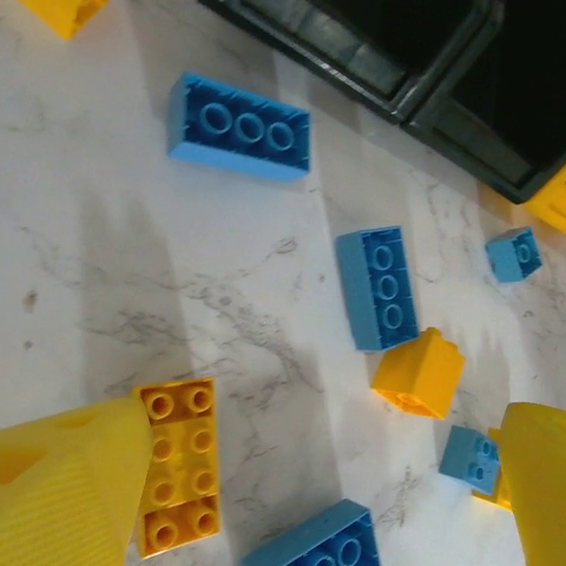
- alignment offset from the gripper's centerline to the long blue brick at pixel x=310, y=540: 0.6 cm to the left, 13.4 cm down
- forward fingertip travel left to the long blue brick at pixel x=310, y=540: 5.6 cm
